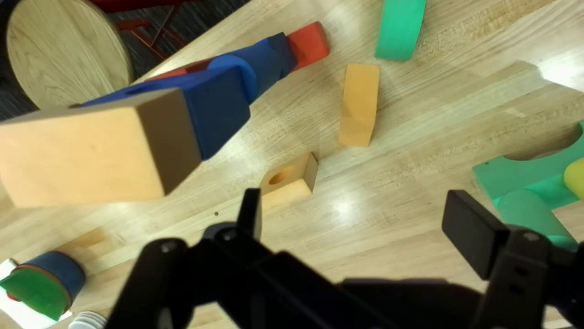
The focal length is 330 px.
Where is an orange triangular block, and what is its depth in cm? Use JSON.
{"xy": [358, 104], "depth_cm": 36.9}
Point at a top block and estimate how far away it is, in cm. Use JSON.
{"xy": [82, 160], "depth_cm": 12.8}
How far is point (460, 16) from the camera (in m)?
0.35
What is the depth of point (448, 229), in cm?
15.6
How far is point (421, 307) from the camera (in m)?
0.09
